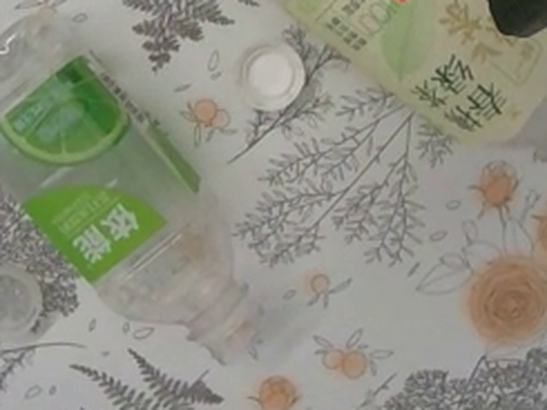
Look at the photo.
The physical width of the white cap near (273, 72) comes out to 3 cm.
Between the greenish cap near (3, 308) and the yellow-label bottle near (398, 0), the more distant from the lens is the greenish cap.
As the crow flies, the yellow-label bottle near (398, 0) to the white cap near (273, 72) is 8 cm.
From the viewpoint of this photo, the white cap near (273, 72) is 38 cm away.
